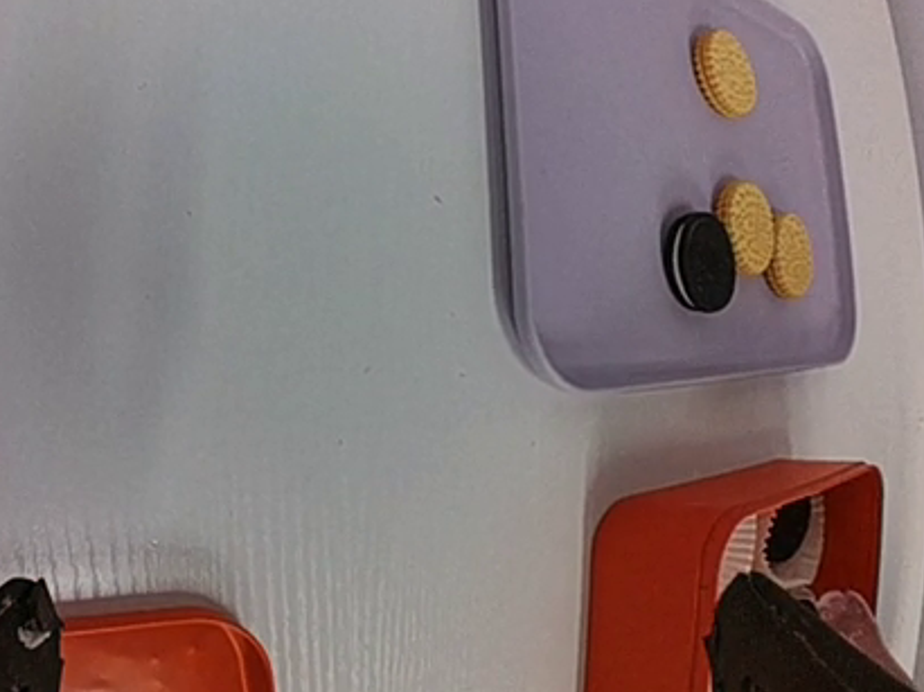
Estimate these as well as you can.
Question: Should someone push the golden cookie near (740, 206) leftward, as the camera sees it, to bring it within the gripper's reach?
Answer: Yes.

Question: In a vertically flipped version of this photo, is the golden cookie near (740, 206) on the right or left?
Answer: Right.

